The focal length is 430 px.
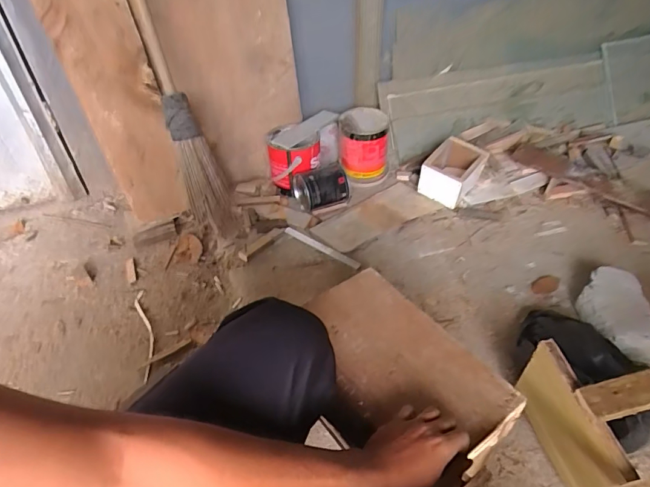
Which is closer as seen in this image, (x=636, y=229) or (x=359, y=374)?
(x=359, y=374)

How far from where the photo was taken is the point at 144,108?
1.119 m

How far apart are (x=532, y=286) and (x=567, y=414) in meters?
0.453

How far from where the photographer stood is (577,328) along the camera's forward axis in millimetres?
821

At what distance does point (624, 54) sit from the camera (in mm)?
1541

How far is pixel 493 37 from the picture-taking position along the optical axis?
142.0 centimetres

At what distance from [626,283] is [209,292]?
36.39 inches

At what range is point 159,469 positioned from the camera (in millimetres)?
308

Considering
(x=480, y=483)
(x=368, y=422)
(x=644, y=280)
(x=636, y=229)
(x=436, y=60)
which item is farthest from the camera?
(x=436, y=60)

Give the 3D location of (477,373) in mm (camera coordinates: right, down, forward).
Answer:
(207, 176, 572)

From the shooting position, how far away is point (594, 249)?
1.064 m

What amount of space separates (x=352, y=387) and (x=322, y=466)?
191 millimetres

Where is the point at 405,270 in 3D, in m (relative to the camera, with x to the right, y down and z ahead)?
(0.196, 0.067, 1.038)

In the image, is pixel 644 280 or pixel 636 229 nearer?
pixel 644 280

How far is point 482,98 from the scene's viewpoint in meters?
1.435

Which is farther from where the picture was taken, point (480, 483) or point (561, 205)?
point (561, 205)

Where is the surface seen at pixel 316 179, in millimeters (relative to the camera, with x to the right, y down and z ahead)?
(-21, -170, 1175)

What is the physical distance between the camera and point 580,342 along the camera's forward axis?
785 millimetres

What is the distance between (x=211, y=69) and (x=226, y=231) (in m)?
0.424

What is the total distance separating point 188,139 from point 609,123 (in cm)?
144.8

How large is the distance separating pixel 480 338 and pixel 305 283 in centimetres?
42.4

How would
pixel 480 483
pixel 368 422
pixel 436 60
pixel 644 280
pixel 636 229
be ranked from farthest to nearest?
pixel 436 60, pixel 636 229, pixel 644 280, pixel 480 483, pixel 368 422

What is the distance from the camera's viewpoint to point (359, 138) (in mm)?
1272
